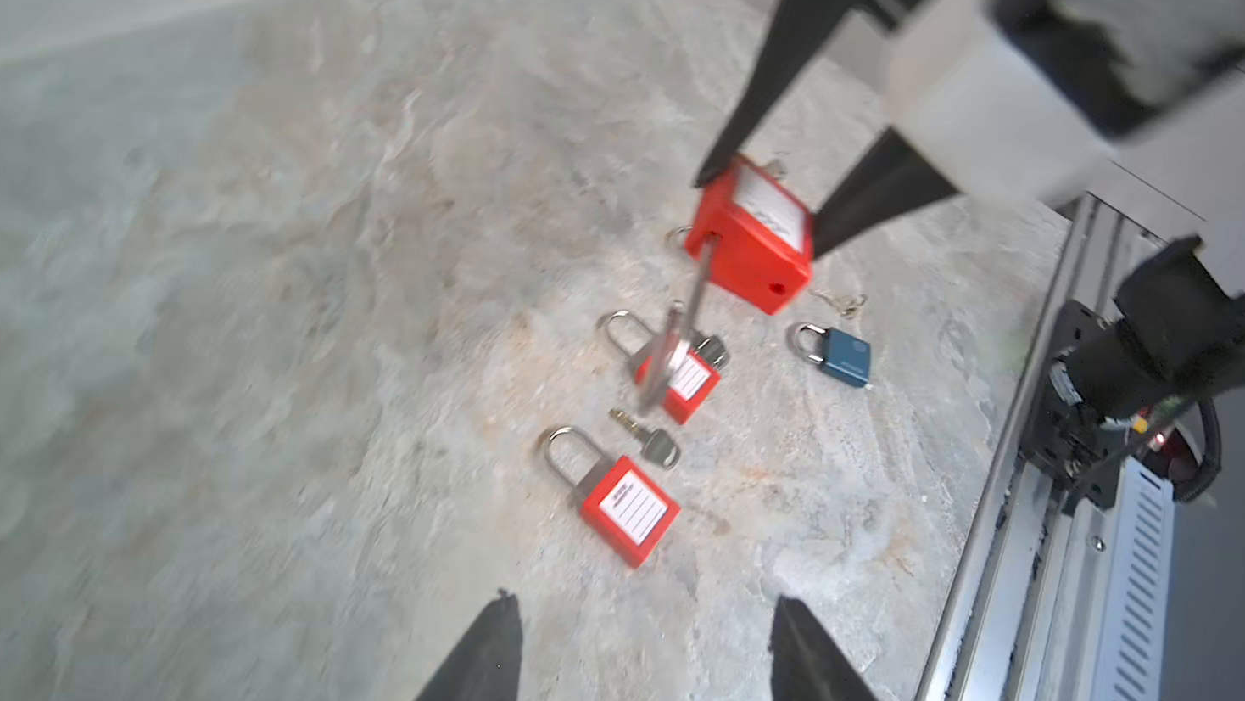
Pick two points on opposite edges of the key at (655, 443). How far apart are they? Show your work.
True size ≈ 4.2 cm
Opposite edges: (629, 415), (674, 465)
Apparent size = √((674 − 629)² + (465 − 415)²) = 67 px
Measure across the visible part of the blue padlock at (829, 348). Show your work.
True size ≈ 6.6 cm
Opposite edges: (789, 329), (870, 369)
Apparent size = √((870 − 789)² + (369 − 329)²) = 90 px
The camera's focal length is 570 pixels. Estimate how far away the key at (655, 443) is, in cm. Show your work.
Depth = focal length × true size ÷ apparent size = 570 × 4.2 ÷ 67 = 35.7 cm
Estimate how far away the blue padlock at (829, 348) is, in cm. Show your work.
Depth = focal length × true size ÷ apparent size = 570 × 6.6 ÷ 90 = 41.8 cm
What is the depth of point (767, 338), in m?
0.447
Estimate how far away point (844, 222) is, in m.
0.187
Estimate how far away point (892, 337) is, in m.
0.480
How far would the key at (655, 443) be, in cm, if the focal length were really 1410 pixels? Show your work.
Depth = focal length × true size ÷ apparent size = 1410 × 4.2 ÷ 67 = 88.4 cm
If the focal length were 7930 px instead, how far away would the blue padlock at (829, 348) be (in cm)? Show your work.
Depth = focal length × true size ÷ apparent size = 7930 × 6.6 ÷ 90 = 581.5 cm
